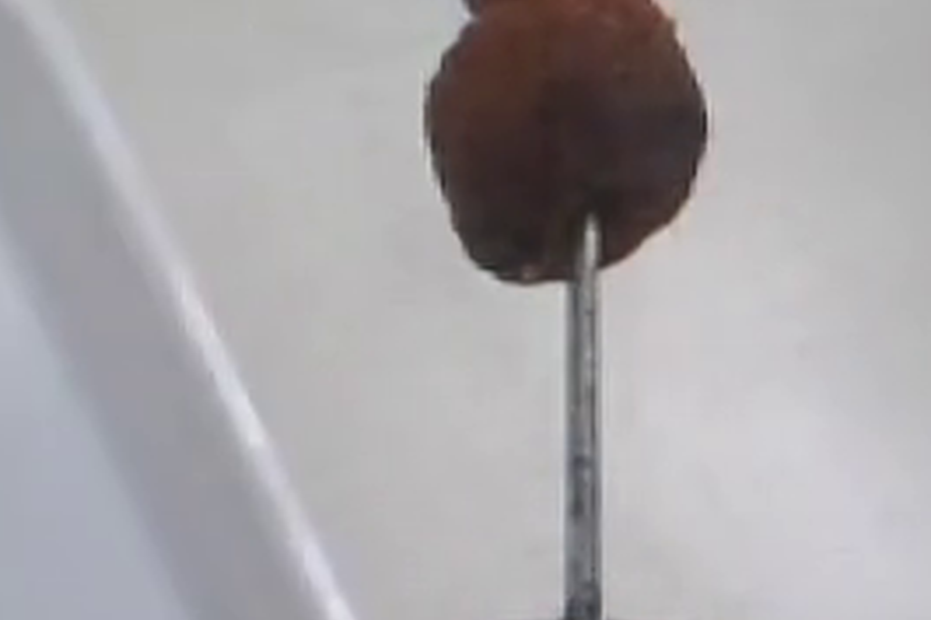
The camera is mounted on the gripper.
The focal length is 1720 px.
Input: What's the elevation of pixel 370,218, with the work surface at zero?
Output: around 0.0 in
